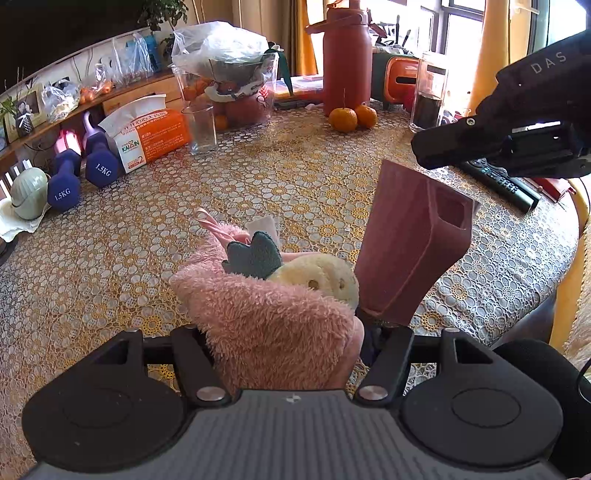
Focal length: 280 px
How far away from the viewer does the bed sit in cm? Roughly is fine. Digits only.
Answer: Can't see any bed
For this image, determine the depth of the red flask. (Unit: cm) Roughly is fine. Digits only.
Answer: 43
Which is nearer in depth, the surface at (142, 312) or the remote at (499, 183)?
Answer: surface at (142, 312)
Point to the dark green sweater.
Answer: Dark green sweater not found
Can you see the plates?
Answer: No
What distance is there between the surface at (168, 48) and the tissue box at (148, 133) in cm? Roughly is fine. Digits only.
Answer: 149
